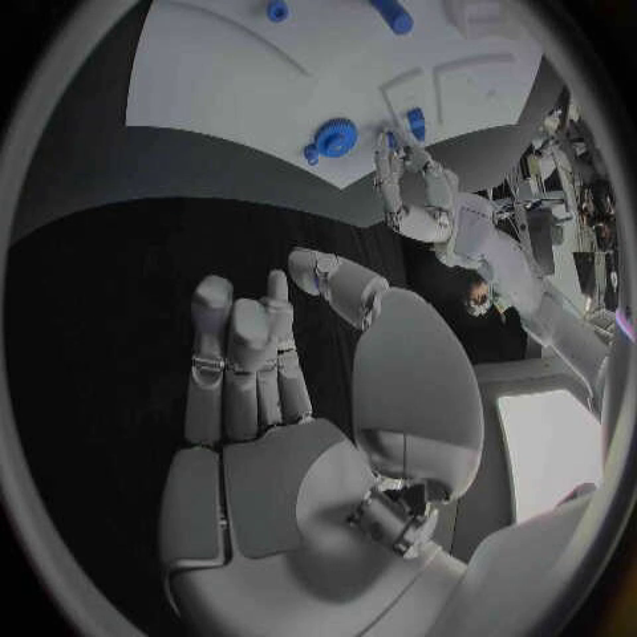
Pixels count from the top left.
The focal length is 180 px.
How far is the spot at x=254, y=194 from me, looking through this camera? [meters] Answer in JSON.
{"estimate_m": 0.313}

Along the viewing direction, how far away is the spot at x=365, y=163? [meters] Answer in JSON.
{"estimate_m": 0.289}

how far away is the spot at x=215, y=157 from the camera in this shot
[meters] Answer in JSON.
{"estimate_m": 0.187}

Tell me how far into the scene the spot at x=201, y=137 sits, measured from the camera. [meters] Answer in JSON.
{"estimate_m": 0.145}

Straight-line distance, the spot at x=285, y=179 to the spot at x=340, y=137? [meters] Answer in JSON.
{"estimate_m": 0.137}

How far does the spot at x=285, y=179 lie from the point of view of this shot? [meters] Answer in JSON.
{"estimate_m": 0.298}

